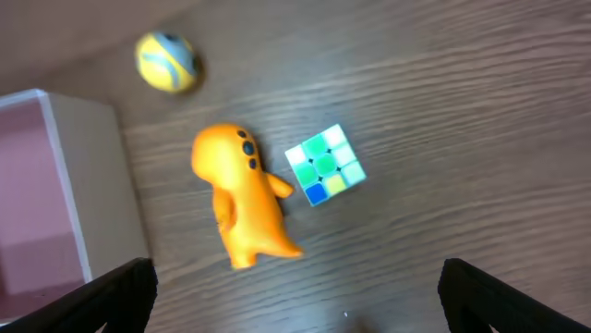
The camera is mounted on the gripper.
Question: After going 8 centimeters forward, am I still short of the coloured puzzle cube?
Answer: yes

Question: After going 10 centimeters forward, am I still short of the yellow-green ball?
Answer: yes

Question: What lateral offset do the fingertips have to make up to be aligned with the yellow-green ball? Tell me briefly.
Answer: Around 12.1 centimeters left.

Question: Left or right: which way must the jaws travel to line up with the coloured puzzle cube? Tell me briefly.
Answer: Right, no doubt.

